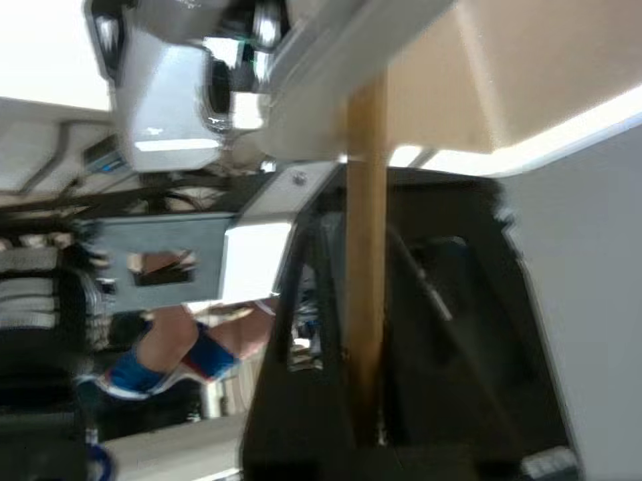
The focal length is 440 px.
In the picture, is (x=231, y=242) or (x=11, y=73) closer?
(x=231, y=242)

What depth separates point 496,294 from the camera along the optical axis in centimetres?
38.0

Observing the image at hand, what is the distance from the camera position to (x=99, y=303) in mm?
365

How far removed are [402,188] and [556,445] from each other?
9.29 inches

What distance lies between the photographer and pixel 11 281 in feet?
1.010

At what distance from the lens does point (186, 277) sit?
40.2 centimetres

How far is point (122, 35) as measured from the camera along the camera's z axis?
51.6 cm

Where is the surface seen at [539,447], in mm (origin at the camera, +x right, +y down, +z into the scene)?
(150, 143, 298)

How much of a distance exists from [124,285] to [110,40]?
32.3 cm

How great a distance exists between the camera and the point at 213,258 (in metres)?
0.380

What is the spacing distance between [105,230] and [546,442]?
355mm

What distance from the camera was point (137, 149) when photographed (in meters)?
0.674

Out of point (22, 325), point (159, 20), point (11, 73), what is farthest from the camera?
point (11, 73)

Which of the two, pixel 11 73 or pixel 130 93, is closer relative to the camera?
pixel 130 93

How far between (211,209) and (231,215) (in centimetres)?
1.7

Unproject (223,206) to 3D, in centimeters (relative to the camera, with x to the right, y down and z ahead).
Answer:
(-8.0, -2.7, 34.9)

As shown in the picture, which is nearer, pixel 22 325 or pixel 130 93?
pixel 22 325

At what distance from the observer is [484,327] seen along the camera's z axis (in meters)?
0.387

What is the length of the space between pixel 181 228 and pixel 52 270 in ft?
0.327

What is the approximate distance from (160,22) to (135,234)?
0.891 ft

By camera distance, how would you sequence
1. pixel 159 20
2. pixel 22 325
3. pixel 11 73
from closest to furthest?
pixel 22 325 < pixel 159 20 < pixel 11 73

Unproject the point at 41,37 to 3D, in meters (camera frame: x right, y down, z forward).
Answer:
(-0.491, -0.357, 0.740)

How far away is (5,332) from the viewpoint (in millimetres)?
292
